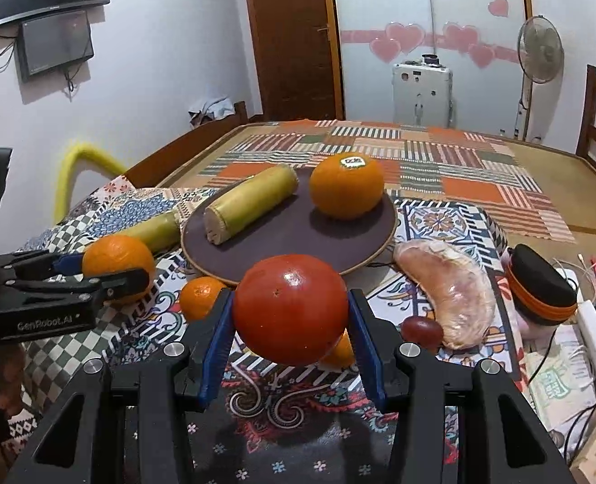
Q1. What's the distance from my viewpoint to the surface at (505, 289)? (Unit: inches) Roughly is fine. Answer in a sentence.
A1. The surface at (505, 289) sits 7 in from the camera.

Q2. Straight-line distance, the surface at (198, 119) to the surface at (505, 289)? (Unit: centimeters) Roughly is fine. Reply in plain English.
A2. Straight-line distance, the surface at (198, 119) to the surface at (505, 289): 205 cm.

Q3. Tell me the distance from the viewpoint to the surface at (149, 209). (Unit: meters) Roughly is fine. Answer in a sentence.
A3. The surface at (149, 209) appears at a camera distance of 0.35 m.

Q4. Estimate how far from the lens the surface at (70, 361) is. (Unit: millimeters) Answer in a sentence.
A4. In this image, the depth of the surface at (70, 361) is roughly 153 mm.

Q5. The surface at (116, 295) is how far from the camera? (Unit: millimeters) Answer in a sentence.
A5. From where the picture was taken, the surface at (116, 295) is about 156 mm away.

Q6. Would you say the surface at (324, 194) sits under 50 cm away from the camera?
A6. yes

